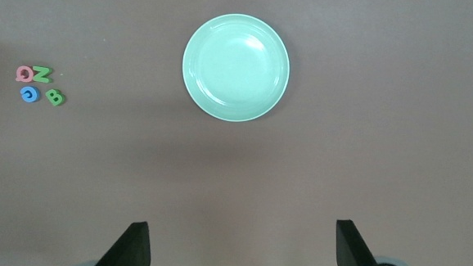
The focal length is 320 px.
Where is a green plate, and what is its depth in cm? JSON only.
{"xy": [235, 65], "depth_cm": 60.5}
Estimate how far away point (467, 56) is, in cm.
59.5
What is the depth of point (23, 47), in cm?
61.1
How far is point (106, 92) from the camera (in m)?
0.624
